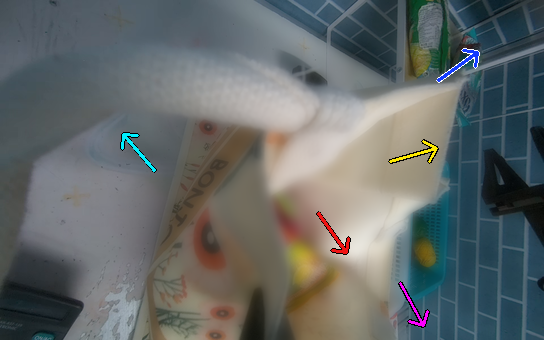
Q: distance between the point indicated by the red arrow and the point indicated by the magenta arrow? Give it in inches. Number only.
28.7

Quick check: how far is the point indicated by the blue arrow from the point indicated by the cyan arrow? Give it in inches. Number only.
26.1

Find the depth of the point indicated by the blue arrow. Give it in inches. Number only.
15.3

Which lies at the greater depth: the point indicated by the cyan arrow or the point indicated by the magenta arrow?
point indicated by the magenta arrow

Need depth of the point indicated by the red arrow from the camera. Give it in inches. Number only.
9.7

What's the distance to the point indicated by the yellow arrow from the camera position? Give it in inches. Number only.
4.5

